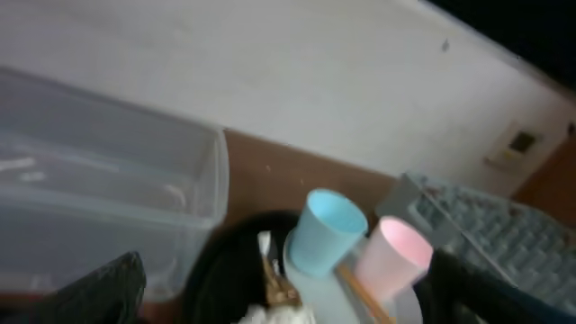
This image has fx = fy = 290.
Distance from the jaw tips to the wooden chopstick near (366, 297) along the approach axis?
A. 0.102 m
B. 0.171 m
B
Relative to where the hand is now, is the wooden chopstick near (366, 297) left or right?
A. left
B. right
B
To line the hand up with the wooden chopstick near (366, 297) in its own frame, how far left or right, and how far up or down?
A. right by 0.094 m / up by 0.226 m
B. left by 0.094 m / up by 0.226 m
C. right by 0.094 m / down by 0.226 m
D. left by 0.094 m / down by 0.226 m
C
